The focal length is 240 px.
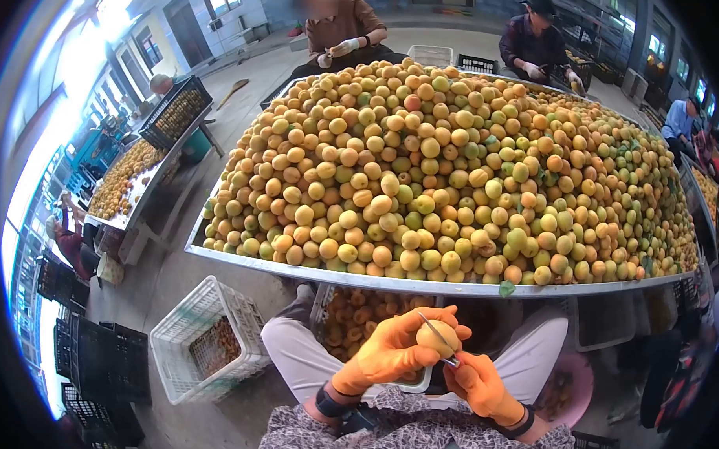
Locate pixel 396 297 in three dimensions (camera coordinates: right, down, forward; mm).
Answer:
(111, 223, 704)

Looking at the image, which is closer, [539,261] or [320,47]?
[539,261]

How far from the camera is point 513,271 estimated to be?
0.423 metres

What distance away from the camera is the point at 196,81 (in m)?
1.081

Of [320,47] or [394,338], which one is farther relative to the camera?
[320,47]

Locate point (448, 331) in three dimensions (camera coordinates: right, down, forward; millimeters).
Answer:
(90, 109, 216)

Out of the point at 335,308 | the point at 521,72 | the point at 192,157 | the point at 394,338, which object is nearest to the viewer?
the point at 394,338

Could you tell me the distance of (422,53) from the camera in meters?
1.513

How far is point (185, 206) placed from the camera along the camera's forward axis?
1.279m

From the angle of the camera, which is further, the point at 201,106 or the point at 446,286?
the point at 201,106

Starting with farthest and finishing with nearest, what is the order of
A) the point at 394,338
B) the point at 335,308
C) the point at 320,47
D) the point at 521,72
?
the point at 320,47 > the point at 521,72 > the point at 335,308 > the point at 394,338

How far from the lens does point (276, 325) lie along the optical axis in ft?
1.651

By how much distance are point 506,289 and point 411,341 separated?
11.60 inches

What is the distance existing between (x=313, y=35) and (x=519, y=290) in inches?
60.17

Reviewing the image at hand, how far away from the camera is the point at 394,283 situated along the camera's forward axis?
46.4 cm

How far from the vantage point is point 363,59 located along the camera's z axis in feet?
3.910

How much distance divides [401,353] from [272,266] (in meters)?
0.404

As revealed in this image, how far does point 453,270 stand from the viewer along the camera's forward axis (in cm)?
46.1

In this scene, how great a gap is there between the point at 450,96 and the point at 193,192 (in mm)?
1613

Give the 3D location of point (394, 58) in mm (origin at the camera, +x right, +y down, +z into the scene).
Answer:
(184, -939, 1114)

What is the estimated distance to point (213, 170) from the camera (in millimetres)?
1564

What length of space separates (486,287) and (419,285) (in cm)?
13.9

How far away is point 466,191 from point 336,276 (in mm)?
362
